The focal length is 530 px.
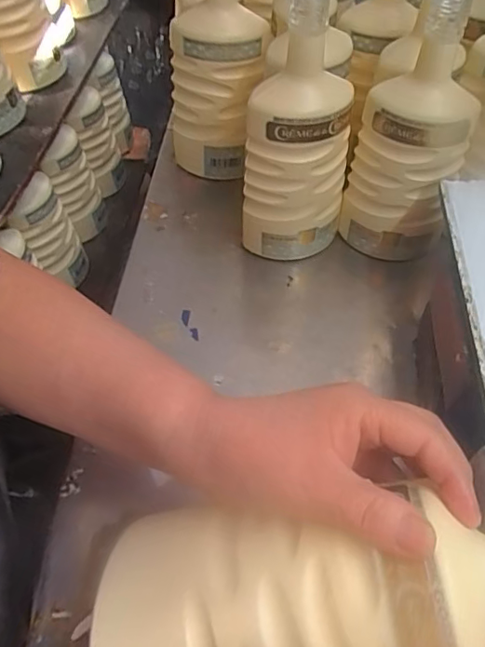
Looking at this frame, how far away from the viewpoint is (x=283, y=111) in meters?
0.429

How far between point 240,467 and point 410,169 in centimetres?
33.9

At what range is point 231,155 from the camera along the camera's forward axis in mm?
602

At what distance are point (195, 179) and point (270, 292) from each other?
0.191m

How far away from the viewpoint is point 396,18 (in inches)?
20.27

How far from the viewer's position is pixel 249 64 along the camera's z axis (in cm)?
52.3

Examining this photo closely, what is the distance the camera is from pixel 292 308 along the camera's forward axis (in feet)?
1.728

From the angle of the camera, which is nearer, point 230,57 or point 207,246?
point 230,57

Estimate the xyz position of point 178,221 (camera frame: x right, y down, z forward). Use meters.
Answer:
(-0.070, -0.115, 0.593)

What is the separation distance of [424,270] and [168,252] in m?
0.275

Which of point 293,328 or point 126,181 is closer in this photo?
point 293,328

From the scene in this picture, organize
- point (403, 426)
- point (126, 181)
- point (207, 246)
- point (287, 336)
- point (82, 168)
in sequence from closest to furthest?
point (403, 426) < point (287, 336) < point (207, 246) < point (82, 168) < point (126, 181)

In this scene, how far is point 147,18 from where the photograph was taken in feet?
5.148

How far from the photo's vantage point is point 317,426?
254 mm

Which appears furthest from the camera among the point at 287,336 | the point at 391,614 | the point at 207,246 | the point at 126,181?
the point at 126,181

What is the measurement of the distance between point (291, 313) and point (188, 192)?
21.3 centimetres

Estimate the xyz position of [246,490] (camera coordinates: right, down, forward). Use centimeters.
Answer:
(0.2, 7.8, 25.5)

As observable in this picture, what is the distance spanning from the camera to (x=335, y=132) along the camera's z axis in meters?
0.457

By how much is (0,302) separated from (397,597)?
0.272m

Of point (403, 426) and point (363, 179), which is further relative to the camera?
point (363, 179)

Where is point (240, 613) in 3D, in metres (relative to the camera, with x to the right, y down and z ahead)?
(0.000, 0.127, 0.241)

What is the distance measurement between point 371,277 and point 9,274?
359mm

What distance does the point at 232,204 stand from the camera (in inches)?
24.71
